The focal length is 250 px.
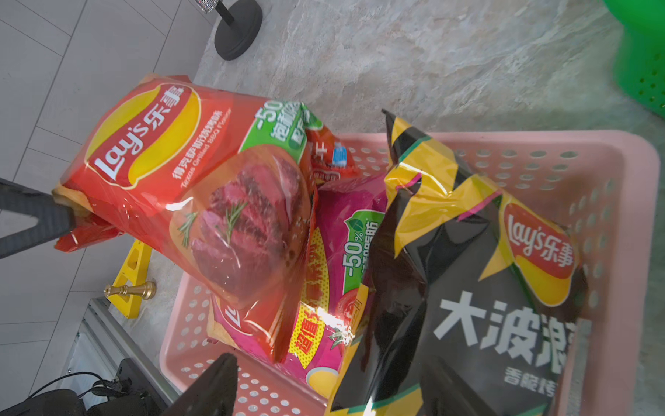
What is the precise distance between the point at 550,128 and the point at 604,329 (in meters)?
0.169

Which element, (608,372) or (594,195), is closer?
(608,372)

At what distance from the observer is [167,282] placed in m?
0.430

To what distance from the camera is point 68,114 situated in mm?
475

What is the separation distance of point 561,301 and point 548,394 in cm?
4.3

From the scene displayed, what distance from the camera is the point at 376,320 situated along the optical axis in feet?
0.415

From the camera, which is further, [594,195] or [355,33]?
[355,33]

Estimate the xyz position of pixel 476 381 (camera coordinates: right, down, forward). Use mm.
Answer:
(65, 73, 109)

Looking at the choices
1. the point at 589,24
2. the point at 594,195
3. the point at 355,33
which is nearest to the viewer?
the point at 594,195

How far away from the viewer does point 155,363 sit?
1.294 feet

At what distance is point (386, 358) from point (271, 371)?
0.724 ft

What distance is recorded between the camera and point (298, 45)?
0.422 m

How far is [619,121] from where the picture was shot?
203 millimetres

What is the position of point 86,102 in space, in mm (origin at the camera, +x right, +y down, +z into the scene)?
(-484, -193, 492)

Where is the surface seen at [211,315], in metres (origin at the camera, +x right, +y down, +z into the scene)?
(-0.137, 0.113, 0.273)

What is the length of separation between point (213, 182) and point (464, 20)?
317 millimetres

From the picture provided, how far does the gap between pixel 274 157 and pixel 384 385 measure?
4.81 inches

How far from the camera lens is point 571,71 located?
228mm

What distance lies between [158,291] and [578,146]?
56.8 centimetres

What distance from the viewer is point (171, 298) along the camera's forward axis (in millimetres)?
414

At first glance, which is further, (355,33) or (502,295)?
(355,33)

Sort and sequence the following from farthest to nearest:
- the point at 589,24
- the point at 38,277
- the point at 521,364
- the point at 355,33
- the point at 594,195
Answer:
the point at 38,277, the point at 355,33, the point at 589,24, the point at 594,195, the point at 521,364

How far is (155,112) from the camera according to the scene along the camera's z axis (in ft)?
0.517
